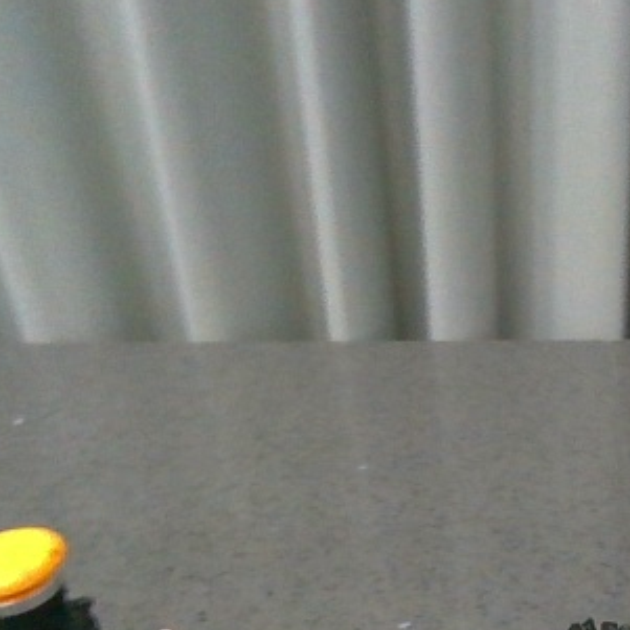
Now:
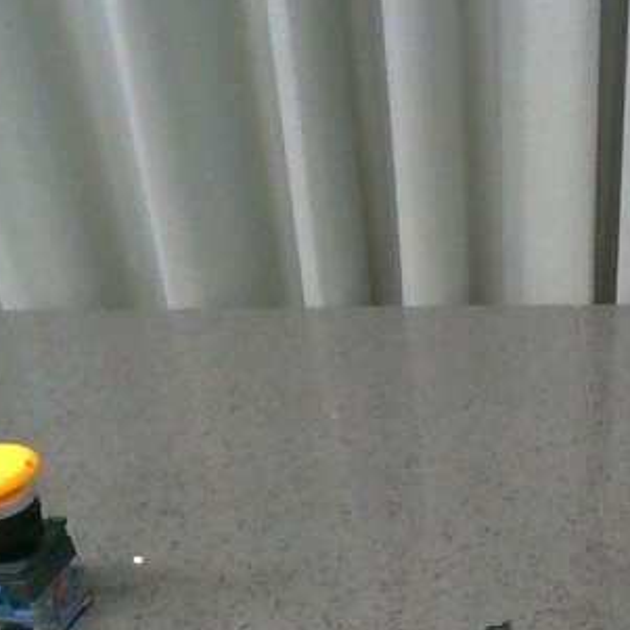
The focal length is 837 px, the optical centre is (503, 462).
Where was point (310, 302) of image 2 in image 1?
[336, 335]
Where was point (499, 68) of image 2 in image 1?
[530, 99]
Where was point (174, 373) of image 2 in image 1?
[199, 416]
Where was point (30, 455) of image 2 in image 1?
[55, 541]
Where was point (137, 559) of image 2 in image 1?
out of view
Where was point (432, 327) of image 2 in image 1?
[460, 365]
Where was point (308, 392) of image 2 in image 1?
[335, 439]
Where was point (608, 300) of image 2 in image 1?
out of view
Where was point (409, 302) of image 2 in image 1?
[436, 336]
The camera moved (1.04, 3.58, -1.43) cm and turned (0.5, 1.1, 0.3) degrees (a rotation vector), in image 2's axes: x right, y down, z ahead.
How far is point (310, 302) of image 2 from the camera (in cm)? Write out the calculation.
Match in image 1: (336, 335)
Lens distortion: small
Without the rotation = (336, 335) rotated by (-0.5, -1.1, -0.3) degrees = (319, 343)
Shift in y = 343 - 302 = 41 px
Pixels from centre = 343 - 462 = -119 px
Depth = (focal length * move down - pixels from centre * move ahead) / shift = (837 * 3.58 - (-119) * (-1.43)) / 41 = (2996.46 - 170.17) / 41 = 2826.29 / 41 = 68.9 cm
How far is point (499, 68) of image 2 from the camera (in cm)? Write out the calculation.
Match in image 1: (530, 99)
Lens distortion: small
Without the rotation = (530, 99) rotated by (-0.5, -1.1, -0.3) degrees = (512, 108)
Shift in y = 108 - 68 = 40 px
Pixels from centre = 108 - 462 = -354 px
Depth = (focal length * move down - pixels from centre * move ahead) / shift = (837 * 3.58 - (-354) * (-1.43)) / 40 = (2996.46 - 506.22) / 40 = 2490.24 / 40 = 62.3 cm
